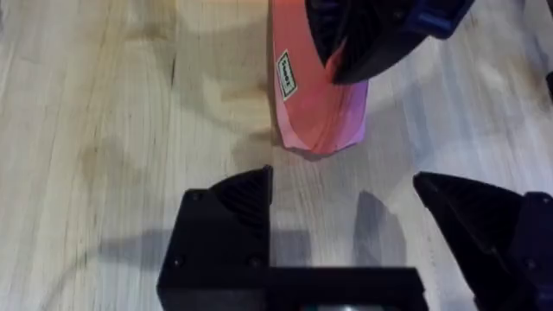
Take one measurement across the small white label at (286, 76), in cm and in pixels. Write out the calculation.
Physical size ≈ 3.5 cm
Opposite edges: (281, 56), (291, 95)
Size in the image = √((291 - 281)² + (95 - 56)²) = 40 px
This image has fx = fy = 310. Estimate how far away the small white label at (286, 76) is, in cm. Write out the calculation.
Depth = focal length · physical size / size in the image = 310 · 3.5 / 40 = 27.1 cm
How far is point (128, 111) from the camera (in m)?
0.279
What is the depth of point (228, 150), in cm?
28.1
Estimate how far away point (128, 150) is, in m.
0.268
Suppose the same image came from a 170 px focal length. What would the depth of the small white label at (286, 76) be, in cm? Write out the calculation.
Depth = focal length · physical size / size in the image = 170 · 3.5 / 40 = 14.9 cm
